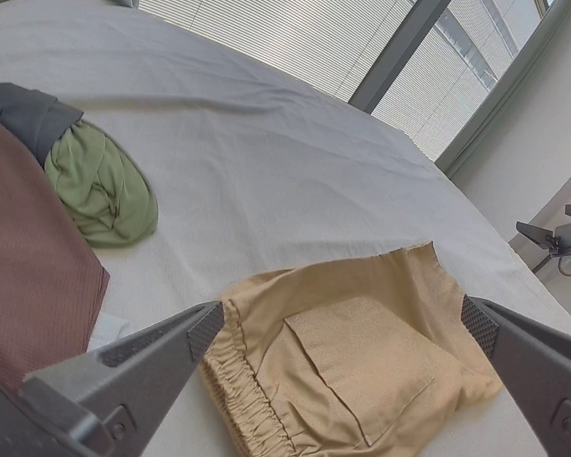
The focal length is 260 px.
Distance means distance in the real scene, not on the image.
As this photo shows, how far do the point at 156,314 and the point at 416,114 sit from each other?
1.764m

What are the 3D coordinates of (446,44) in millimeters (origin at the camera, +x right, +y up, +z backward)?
(938, 1082, -1073)

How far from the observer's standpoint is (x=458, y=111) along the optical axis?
1.469 metres

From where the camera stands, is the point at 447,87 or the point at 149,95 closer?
the point at 149,95

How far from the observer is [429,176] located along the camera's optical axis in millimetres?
970

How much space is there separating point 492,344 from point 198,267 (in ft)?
0.792

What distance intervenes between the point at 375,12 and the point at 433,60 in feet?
1.612

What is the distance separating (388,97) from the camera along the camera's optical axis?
1.314 m

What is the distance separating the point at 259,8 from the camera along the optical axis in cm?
85.9

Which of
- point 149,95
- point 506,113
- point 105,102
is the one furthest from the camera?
point 506,113

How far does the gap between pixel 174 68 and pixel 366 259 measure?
564 mm

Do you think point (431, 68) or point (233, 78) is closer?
point (233, 78)

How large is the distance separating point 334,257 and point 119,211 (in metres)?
0.256

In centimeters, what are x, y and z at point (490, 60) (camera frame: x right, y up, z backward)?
(142.2, 114.7, -116.7)

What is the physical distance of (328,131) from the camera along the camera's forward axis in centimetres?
70.1

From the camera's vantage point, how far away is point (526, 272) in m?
0.731

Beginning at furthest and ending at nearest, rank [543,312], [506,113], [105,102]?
[506,113] → [543,312] → [105,102]

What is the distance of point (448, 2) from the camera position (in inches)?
32.97

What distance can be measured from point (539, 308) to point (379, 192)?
655 millimetres

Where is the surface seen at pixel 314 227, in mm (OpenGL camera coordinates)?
(42, 1, -372)

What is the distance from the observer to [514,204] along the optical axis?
4.652 feet

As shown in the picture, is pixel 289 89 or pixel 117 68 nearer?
pixel 117 68

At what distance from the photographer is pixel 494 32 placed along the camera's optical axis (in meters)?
1.013
